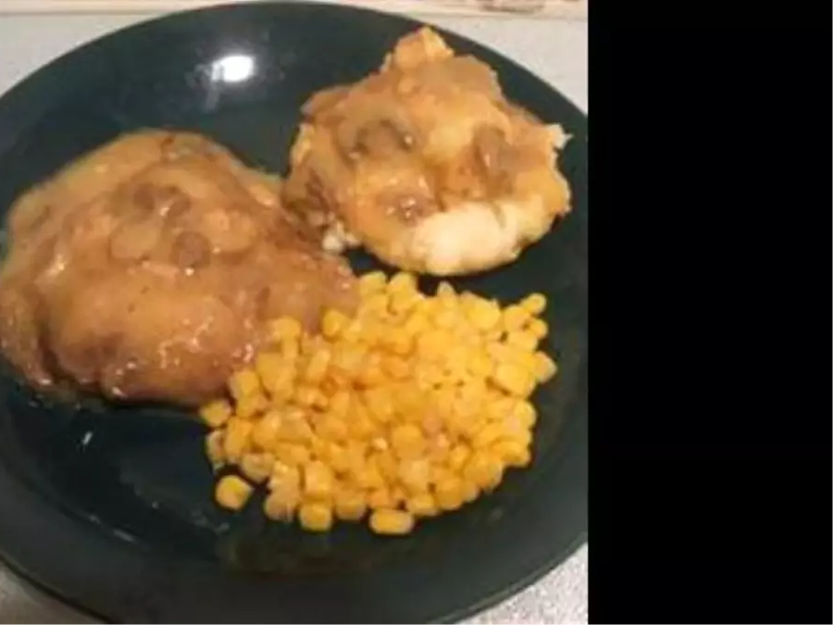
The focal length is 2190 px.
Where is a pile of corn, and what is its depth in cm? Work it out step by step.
Position in the image: (383, 409)
Edges: (217, 466), (543, 353)
Size in pixels = sqrt((543 - 217)^2 + (466 - 353)^2) = 345 px
Real size ≈ 13.5 cm
Depth = focal length * real size / size in pixels = 2190 * 13.5 / 345 = 85.7 cm
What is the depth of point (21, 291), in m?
0.890
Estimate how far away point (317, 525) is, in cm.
83.8
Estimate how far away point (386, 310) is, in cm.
88.8
